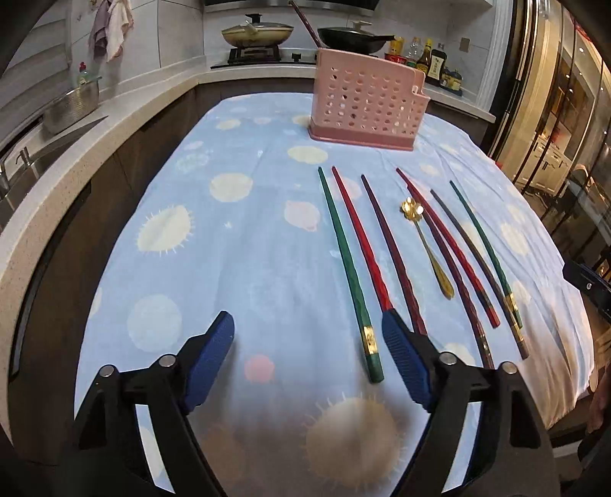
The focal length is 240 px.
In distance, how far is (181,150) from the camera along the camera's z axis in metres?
0.296

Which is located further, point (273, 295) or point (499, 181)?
point (499, 181)

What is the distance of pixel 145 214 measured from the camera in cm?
21.0

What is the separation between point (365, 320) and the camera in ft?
0.517

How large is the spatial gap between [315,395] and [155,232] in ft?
0.650

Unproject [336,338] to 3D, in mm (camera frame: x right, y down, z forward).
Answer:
(21, 61, 149)

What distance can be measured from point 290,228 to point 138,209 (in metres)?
0.178

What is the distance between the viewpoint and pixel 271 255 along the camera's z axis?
7.46 inches

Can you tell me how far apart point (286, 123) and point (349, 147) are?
0.128 meters

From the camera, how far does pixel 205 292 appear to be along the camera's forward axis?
163mm

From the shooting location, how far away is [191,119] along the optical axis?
637mm

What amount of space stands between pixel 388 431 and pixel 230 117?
49.9 centimetres

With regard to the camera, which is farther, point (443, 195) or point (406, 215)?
point (443, 195)

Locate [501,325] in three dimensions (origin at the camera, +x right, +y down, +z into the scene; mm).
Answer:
(185, 73, 156)

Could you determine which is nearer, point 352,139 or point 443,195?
point 443,195

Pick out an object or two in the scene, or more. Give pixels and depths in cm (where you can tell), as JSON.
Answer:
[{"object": "red chopstick", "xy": [364, 244], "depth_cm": 20.3}, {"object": "dark maroon chopstick", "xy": [393, 252], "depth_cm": 20.0}, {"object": "gold band", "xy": [369, 340]}, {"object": "pink perforated plastic utensil holder", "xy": [364, 107], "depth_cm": 29.6}, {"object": "flower-shaped bowl", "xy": [412, 210], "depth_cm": 23.2}]

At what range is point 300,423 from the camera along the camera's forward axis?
111 millimetres

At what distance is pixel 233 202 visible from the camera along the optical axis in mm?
228
